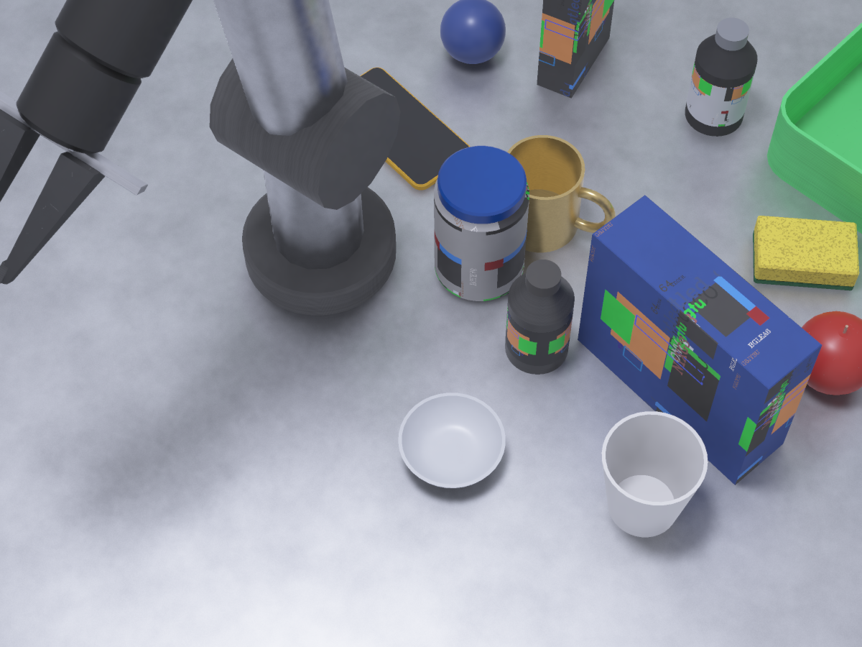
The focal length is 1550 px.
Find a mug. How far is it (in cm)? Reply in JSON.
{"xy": [551, 178], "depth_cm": 148.2}
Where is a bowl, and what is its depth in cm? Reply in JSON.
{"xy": [452, 440], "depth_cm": 135.3}
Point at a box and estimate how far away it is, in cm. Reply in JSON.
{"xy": [694, 337], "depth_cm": 123.7}
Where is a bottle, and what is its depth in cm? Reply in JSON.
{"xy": [721, 80], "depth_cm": 146.9}
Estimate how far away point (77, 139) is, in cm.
98.2
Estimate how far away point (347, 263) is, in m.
1.417
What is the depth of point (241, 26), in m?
1.124
